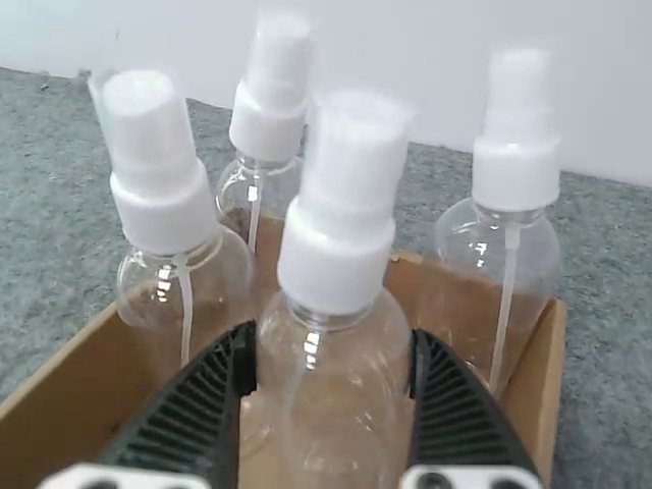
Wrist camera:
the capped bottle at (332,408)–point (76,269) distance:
212 mm
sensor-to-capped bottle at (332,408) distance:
114 mm
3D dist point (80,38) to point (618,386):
477 mm
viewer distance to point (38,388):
165 mm
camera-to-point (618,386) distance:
214 mm
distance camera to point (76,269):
264 mm
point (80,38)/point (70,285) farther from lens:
point (80,38)
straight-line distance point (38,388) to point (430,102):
299 mm
